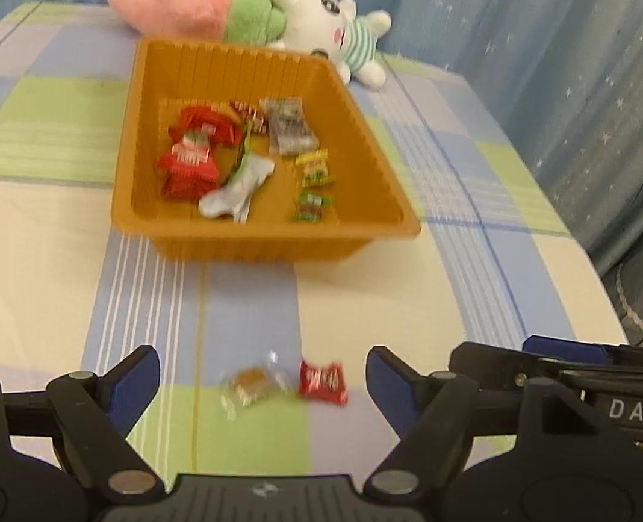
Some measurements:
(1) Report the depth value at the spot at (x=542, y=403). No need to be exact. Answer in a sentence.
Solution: In this image, the depth of the spot at (x=542, y=403) is roughly 9 cm.
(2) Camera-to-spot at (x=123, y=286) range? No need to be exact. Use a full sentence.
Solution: The distance from the camera to the spot at (x=123, y=286) comes out to 30 cm.
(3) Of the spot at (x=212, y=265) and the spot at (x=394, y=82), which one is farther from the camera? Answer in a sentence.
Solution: From the camera's viewpoint, the farther of the spot at (x=394, y=82) and the spot at (x=212, y=265) is the spot at (x=394, y=82).
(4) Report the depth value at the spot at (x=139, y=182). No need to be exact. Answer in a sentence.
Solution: From the look of it, the spot at (x=139, y=182) is 29 cm from the camera.
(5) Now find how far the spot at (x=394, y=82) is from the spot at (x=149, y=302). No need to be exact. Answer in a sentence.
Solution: A string stretched from the spot at (x=149, y=302) to the spot at (x=394, y=82) would measure 52 cm.
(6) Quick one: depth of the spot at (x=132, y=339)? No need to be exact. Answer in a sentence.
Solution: The spot at (x=132, y=339) lies at roughly 27 cm from the camera.
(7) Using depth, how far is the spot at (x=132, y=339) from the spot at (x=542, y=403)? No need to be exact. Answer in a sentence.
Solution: In the real scene, the spot at (x=132, y=339) and the spot at (x=542, y=403) are separated by 26 cm, point to point.
